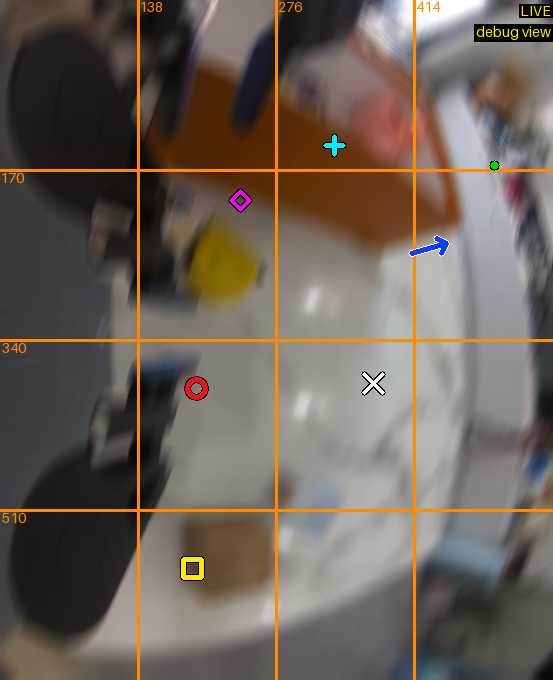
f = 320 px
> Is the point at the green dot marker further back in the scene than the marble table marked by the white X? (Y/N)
Y.
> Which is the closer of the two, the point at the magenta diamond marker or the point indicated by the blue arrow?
The point at the magenta diamond marker is closer to the camera.
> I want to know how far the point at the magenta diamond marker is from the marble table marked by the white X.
About 223 mm.
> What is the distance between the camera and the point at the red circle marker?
221 mm from the camera.
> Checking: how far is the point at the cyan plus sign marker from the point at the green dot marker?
My estimate is 1961 mm.
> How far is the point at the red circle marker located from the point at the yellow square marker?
Roughly 139 mm.
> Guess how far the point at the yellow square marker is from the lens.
184 mm or so.
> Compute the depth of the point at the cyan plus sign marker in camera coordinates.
I'd say 180 mm.
